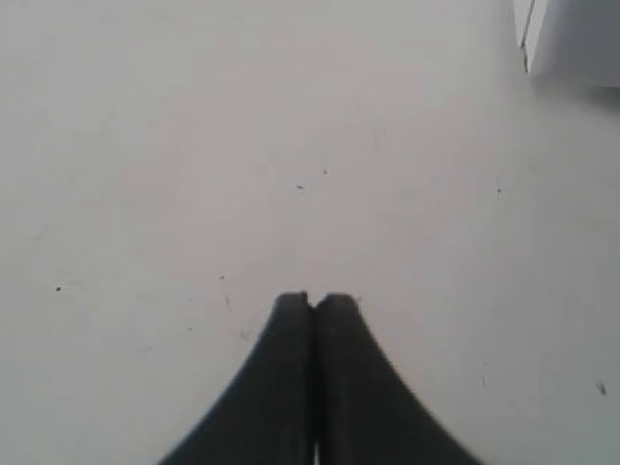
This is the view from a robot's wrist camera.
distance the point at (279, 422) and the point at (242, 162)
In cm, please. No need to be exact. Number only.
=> 26
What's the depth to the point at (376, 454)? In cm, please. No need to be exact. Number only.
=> 8
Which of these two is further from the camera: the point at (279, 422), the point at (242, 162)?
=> point at (242, 162)
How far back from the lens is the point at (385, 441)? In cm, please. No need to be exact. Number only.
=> 8
